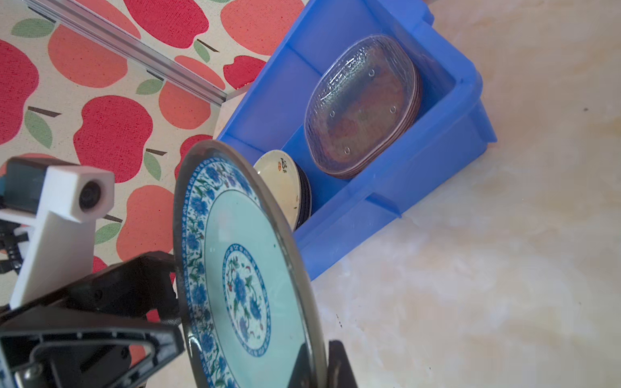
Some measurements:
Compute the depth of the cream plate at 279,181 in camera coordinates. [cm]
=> 39 centimeters.
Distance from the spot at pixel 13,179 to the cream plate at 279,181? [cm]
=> 26 centimeters.
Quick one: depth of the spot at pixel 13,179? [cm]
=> 17 centimeters.
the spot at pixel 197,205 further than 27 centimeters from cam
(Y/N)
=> N.
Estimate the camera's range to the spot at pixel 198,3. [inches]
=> 19 inches.
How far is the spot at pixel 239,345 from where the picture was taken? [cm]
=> 15 centimeters.
